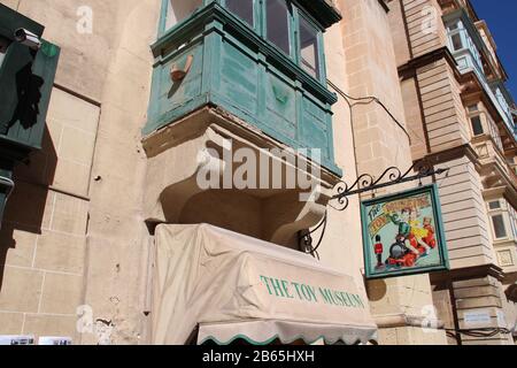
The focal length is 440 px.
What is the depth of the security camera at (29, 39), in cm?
379.3
